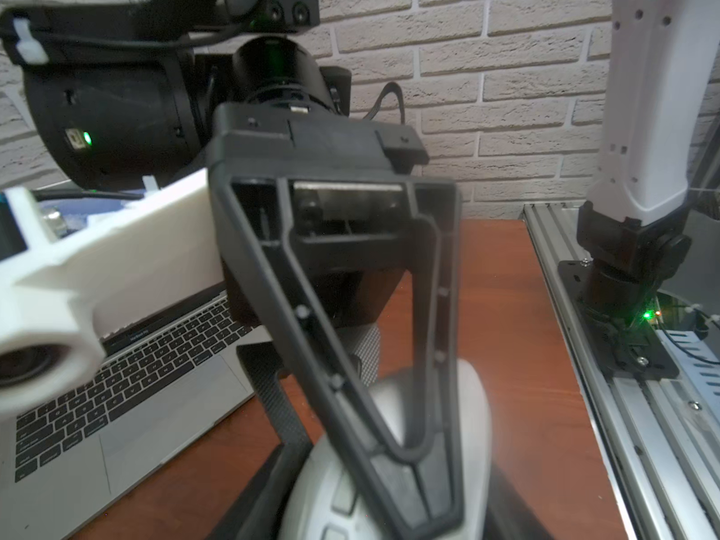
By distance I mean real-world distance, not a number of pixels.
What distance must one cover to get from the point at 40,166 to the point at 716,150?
41.79 inches

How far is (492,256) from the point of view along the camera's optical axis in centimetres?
50.9

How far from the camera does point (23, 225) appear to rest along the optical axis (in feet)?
0.288

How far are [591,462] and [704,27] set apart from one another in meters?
0.323

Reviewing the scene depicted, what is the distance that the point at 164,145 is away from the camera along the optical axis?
0.175 metres

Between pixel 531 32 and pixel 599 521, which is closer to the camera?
pixel 599 521

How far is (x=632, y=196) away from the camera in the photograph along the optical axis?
26.6 centimetres

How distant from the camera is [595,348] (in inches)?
12.97

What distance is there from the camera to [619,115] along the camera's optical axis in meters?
0.248

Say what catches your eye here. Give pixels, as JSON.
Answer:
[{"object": "mouse", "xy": [471, 421]}]

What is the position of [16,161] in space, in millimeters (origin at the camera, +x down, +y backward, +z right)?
(-142, -456, -476)

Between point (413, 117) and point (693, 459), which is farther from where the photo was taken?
point (413, 117)

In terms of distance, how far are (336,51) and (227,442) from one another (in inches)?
23.10

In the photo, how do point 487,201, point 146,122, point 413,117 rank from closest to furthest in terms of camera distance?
point 146,122 → point 413,117 → point 487,201

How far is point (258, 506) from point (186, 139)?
175mm

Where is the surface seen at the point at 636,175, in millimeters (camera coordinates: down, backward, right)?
(-78, -255, 245)

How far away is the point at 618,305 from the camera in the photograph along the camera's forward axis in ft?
1.093

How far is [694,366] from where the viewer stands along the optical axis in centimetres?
29.7
